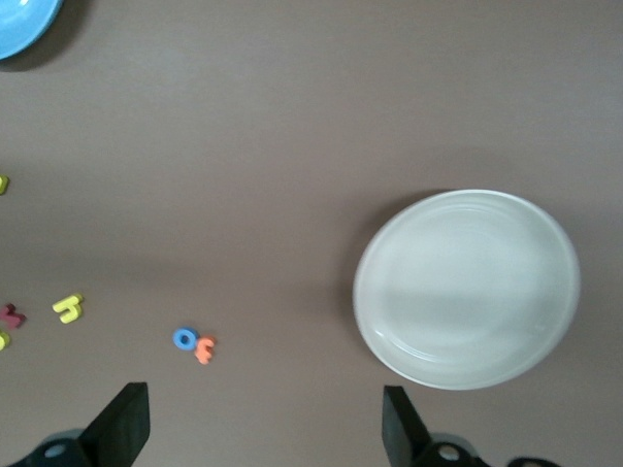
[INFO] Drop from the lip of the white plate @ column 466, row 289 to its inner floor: 0.02 metres
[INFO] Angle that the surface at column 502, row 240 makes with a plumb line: 81 deg
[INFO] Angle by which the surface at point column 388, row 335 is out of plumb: 67 deg
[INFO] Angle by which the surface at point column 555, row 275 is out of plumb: 60 deg
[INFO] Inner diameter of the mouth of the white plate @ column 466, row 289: 0.19 metres
